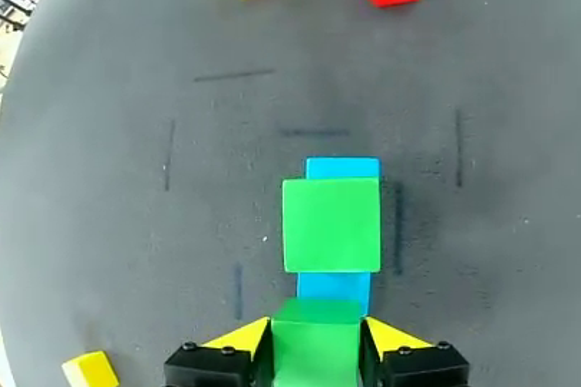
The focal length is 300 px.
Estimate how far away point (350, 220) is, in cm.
9.2
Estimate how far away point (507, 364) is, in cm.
14.1
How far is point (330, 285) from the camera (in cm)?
12.2
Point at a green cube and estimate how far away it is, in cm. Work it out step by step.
Location: (329, 214)
Endpoints: (283, 226), (379, 224)
Apparent size = √((379 − 283)² + (226 − 224)²) = 96 px
Real size ≈ 3.0 cm
Depth = focal length × real size ÷ apparent size = 300 × 3.0 ÷ 96 = 9.4 cm
